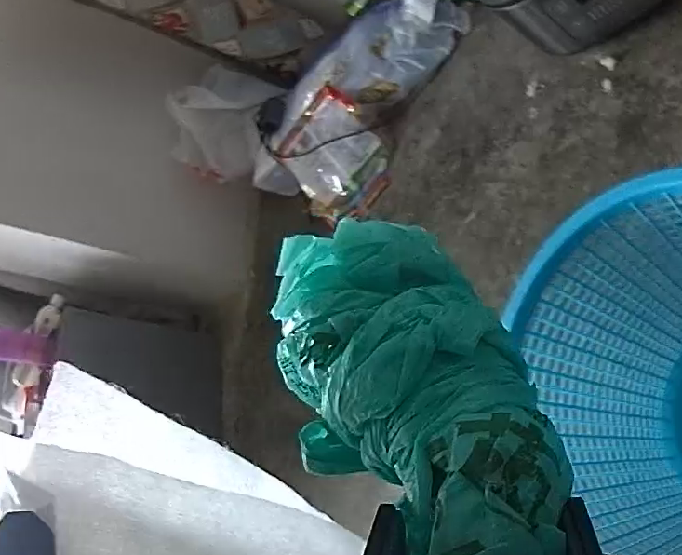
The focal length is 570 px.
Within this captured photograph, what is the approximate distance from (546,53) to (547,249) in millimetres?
482

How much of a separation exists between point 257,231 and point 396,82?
52.6cm

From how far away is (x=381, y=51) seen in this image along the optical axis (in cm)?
92.1

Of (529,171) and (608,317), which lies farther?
(529,171)

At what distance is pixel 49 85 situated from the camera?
112.9cm

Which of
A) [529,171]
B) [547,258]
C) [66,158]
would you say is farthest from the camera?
[66,158]

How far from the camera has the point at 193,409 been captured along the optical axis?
1.226 meters

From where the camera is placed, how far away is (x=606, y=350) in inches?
15.28

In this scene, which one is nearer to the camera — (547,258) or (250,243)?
(547,258)

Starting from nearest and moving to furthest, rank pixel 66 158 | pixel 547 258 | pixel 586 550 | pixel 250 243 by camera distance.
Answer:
1. pixel 586 550
2. pixel 547 258
3. pixel 66 158
4. pixel 250 243

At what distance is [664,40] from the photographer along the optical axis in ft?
1.818

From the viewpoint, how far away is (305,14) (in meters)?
1.281

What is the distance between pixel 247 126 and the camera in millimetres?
1212

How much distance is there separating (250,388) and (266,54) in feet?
2.374

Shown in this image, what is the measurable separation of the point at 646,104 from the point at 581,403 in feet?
1.244

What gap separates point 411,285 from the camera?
0.136m

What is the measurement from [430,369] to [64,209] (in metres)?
1.171

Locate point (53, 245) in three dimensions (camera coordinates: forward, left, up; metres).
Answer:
(1.106, 0.615, 0.092)

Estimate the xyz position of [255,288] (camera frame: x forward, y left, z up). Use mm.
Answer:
(1252, 189, -19)

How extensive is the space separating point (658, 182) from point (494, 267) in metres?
0.386

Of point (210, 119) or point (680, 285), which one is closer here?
point (680, 285)

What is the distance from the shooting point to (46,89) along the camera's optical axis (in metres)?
1.124

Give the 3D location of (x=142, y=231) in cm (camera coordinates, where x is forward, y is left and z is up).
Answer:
(119.1, 43.3, 11.1)
